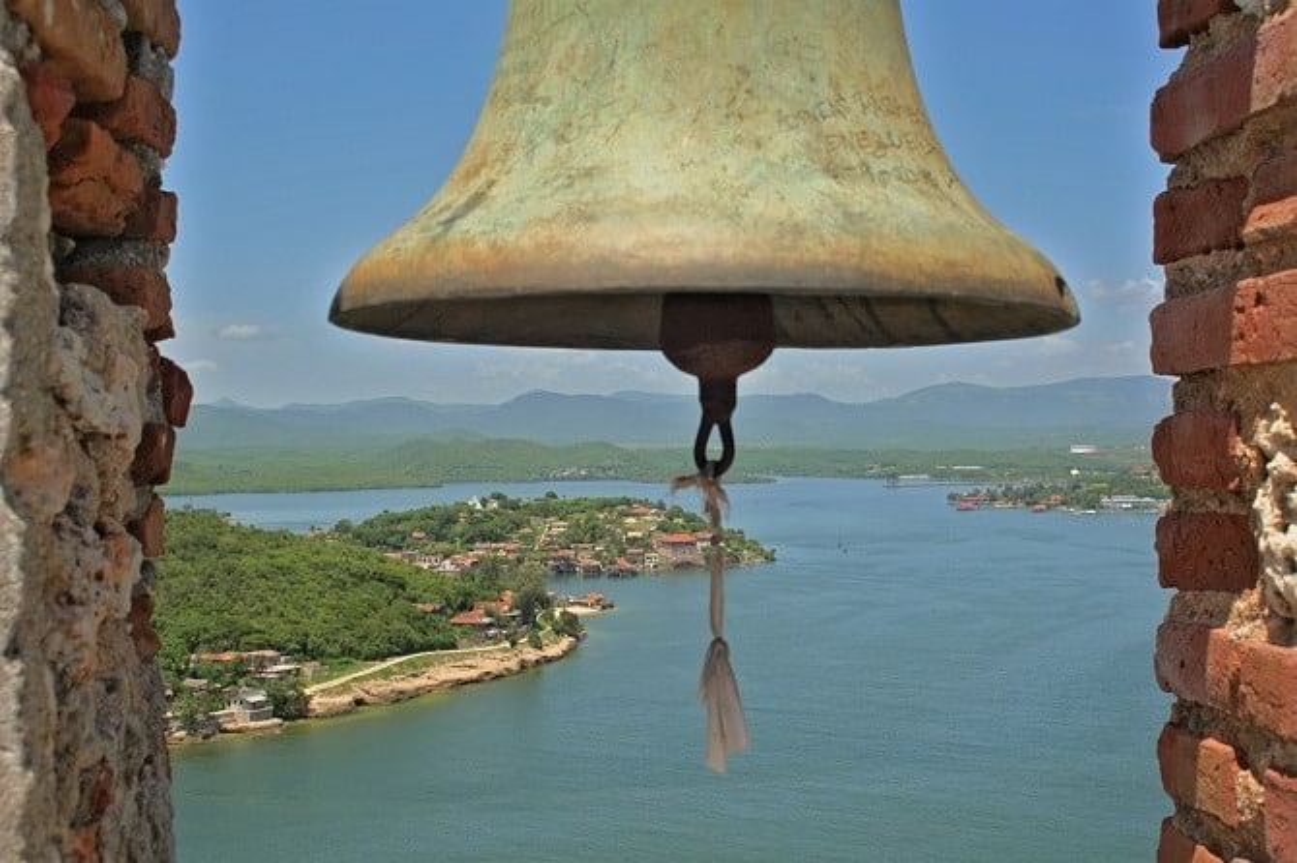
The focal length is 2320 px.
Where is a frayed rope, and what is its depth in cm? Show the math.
Pixel: (719, 651)
Edge pixels: (707, 473), (723, 771)
Size in pixels = √((723 − 707)² + (771 − 473)²) = 298 px
Physical size ≈ 20.3 cm
Depth = focal length × physical size / size in pixels = 2320 × 20.3 / 298 = 158.0 cm
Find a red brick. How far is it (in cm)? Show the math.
Pixel: (1205, 101)
Edge pixels: (1154, 148), (1255, 53)
Size in pixels = √((1255 − 1154)² + (148 − 53)²) = 139 px
Physical size ≈ 9.3 cm
Depth = focal length × physical size / size in pixels = 2320 × 9.3 / 139 = 155.2 cm
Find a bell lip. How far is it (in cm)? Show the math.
Pixel: (643, 318)
Edge pixels: (330, 318), (1079, 318)
Size in pixels = 1079 − 330 = 749 px
Physical size ≈ 57.2 cm
Depth = focal length × physical size / size in pixels = 2320 × 57.2 / 749 = 177.2 cm
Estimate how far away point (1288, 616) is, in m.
1.453
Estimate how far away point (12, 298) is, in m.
1.317
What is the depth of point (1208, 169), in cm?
157.5
